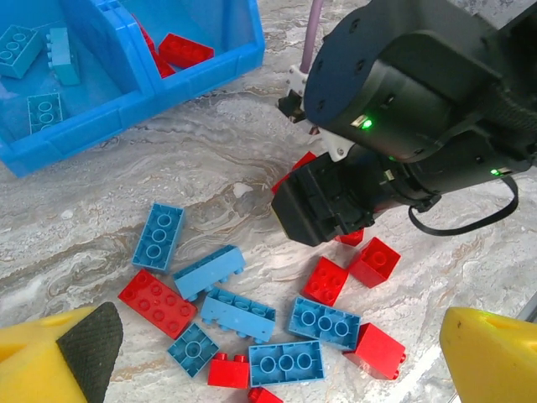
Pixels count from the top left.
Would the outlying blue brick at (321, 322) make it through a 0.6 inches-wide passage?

No.

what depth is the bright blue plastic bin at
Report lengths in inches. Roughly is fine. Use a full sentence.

From the viewpoint of this photo, the bright blue plastic bin is 13 inches away.

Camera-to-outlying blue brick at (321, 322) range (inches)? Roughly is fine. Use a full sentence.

The photo places the outlying blue brick at (321, 322) at a depth of 12 inches.

